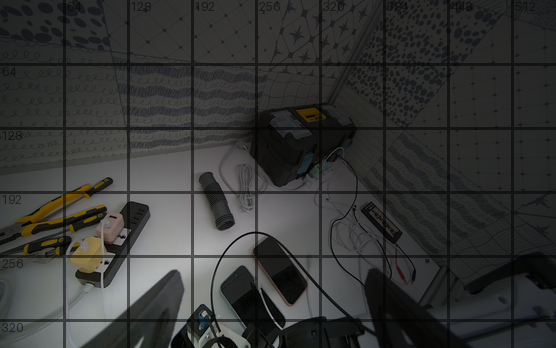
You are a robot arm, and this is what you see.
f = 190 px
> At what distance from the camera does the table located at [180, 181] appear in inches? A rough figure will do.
about 22in
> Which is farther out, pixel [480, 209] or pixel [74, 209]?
pixel [480, 209]
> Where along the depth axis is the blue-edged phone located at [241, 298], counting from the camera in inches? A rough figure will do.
about 16in
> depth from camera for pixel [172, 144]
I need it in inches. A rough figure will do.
about 26in
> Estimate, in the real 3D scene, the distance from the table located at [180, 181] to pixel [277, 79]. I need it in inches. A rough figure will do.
about 18in
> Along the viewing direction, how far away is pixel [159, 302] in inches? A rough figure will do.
about 3in
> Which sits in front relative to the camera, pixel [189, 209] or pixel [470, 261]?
pixel [189, 209]
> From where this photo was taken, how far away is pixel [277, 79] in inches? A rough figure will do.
about 28in
